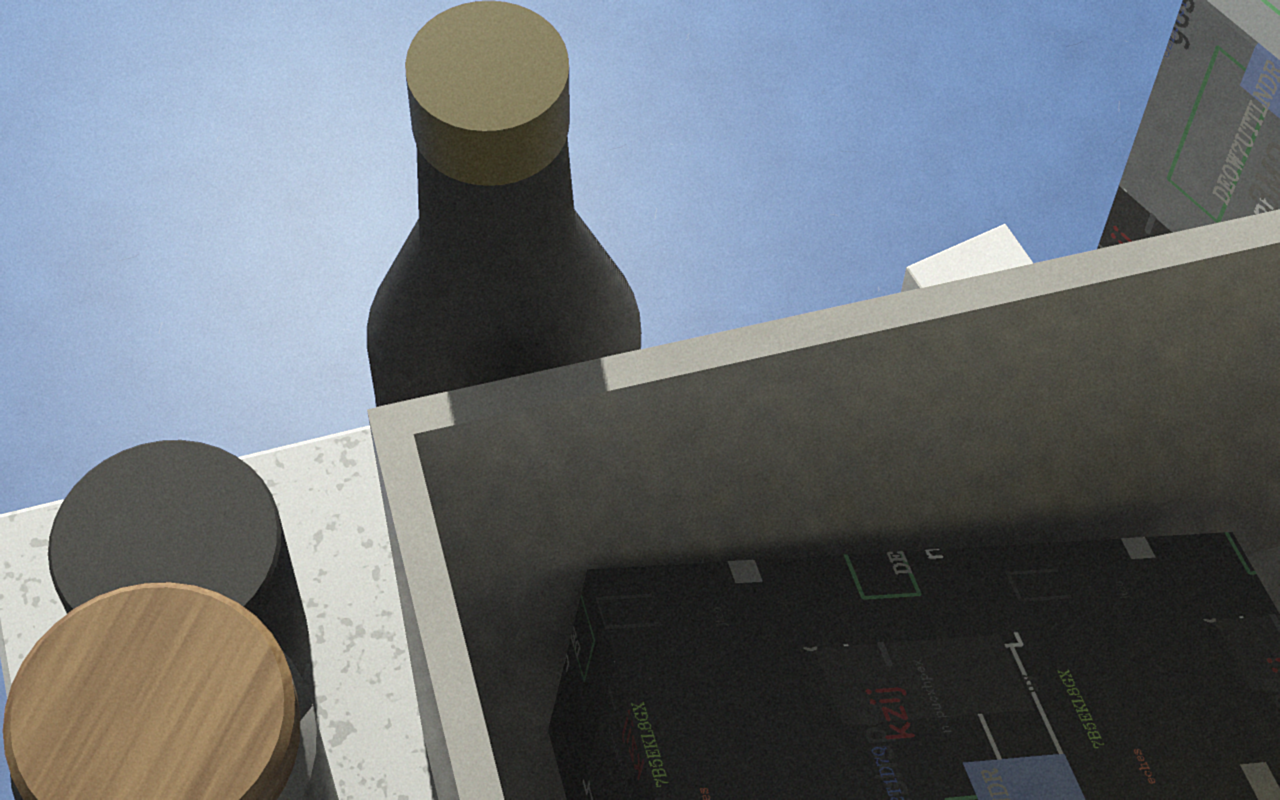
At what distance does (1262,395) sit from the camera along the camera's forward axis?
0.54 meters

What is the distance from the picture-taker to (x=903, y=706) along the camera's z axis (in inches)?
19.88

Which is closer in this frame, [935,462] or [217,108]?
[935,462]

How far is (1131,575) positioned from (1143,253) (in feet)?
0.34

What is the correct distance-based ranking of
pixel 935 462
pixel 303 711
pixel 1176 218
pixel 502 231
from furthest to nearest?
pixel 1176 218, pixel 935 462, pixel 303 711, pixel 502 231

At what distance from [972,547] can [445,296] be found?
156mm

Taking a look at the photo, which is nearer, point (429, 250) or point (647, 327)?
point (429, 250)

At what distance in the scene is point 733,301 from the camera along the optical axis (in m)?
1.63

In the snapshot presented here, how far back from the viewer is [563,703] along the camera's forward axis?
541mm

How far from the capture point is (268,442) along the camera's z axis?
1570mm

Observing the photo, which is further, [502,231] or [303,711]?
[303,711]

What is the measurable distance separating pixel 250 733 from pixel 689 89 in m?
1.30

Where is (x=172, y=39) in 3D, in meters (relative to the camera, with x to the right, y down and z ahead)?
(-0.355, -0.274, 1.741)

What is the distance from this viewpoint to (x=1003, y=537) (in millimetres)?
572

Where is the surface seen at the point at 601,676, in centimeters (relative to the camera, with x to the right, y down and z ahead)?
(-0.9, 6.1, 51.0)

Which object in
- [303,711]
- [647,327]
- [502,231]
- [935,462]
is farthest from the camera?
[647,327]

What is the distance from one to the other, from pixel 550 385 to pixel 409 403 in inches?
1.11

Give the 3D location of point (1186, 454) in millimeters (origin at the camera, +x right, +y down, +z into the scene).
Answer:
(133, 13, 558)

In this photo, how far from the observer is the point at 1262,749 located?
1.690 ft

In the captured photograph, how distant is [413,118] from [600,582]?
0.444 feet

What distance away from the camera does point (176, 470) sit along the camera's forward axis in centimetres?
56.3

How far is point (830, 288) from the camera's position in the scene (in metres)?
1.64

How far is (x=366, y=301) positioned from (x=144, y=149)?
21.5 centimetres
